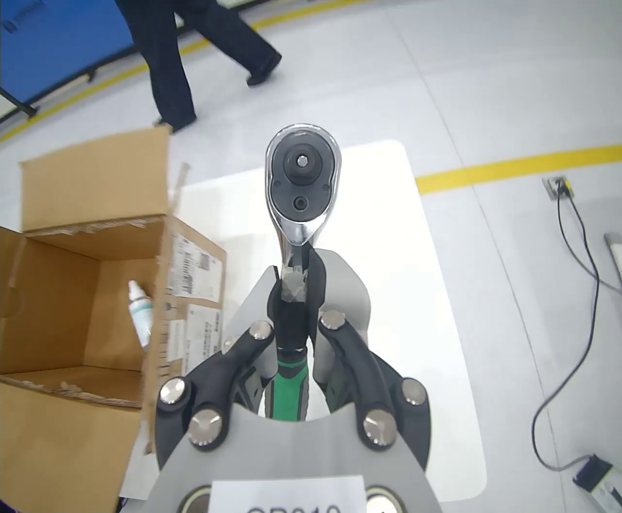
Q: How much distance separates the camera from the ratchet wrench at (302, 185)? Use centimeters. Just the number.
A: 10.6
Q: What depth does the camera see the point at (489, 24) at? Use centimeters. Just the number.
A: 136.8
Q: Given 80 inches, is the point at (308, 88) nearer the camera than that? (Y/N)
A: Y
